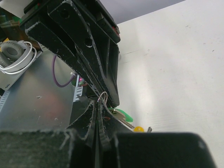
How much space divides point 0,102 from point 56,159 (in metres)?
0.718

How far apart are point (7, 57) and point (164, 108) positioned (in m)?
0.740

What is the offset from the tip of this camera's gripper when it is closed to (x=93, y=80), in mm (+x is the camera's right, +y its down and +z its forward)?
(-5, -23, 9)

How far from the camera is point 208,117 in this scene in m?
0.309

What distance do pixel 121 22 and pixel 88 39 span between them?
0.653 meters

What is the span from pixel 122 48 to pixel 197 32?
22.6 centimetres

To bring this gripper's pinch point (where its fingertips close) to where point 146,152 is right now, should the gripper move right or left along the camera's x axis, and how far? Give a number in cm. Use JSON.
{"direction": "right", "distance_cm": 2.1}

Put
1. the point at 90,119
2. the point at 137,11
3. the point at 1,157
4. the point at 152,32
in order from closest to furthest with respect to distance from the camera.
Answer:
the point at 1,157 < the point at 90,119 < the point at 152,32 < the point at 137,11

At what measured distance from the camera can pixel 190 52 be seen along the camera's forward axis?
426 millimetres

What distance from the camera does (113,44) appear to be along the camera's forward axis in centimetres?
18.1

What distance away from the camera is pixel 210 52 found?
1.324 feet

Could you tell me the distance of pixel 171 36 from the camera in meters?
0.490

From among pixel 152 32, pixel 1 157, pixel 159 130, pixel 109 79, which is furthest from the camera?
pixel 152 32

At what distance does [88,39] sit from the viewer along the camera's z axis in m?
0.136

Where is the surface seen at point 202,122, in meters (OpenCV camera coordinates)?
(0.174, 0.075, 0.307)

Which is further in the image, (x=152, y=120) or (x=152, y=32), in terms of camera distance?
(x=152, y=32)

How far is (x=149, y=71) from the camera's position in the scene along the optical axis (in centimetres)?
42.9

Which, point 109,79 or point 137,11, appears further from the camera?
point 137,11

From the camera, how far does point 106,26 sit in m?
0.164

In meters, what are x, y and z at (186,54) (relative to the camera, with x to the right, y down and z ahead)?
(0.199, -0.079, 0.425)

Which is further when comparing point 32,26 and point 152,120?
point 152,120

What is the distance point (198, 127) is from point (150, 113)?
3.70 inches

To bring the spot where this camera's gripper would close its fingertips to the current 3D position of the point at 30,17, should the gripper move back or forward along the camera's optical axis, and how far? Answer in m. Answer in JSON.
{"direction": "back", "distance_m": 0.032}

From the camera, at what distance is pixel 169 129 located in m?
0.317

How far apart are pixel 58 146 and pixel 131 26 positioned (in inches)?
24.45

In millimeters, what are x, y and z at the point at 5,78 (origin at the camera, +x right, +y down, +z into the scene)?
(-484, -25, 641)

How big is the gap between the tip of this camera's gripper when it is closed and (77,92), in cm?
33.7
